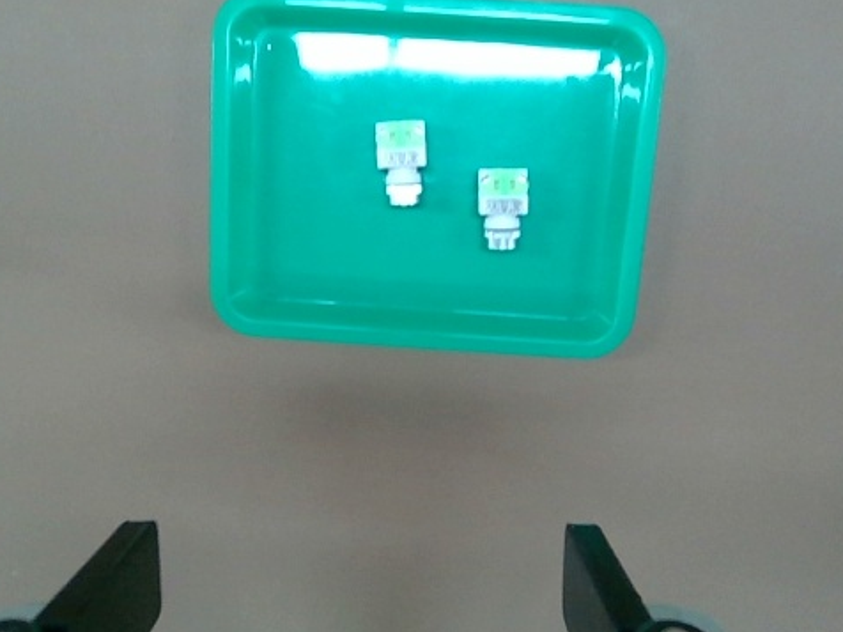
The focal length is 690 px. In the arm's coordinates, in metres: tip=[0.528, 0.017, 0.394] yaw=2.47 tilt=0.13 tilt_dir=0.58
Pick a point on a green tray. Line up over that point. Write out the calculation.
Green tray: at (537, 87)
Going straight down, the gripper lands at: (414, 253)
Offset right in the image ≈ 0.096 m
Offset up in the image ≈ 0.128 m
Image right, in the arm's axes = (cos(yaw), sin(yaw)) = (cos(2.47), sin(2.47)) = (-0.783, 0.622)
Image up, in the arm's axes = (-sin(yaw), cos(yaw)) = (-0.622, -0.783)
Move = offset right × image right + offset up × image up = 0.096 × (-0.783, 0.622) + 0.128 × (-0.622, -0.783) = (-0.155, -0.041) m
Target = tip + move = (0.528, 0.017) + (-0.155, -0.041) = (0.373, -0.024) m
Length of the move = √((-0.155)² + (-0.041)²) = 0.160 m
Lined up before moving (within 0.02 m)? 0.160 ≥ 0.02, so no
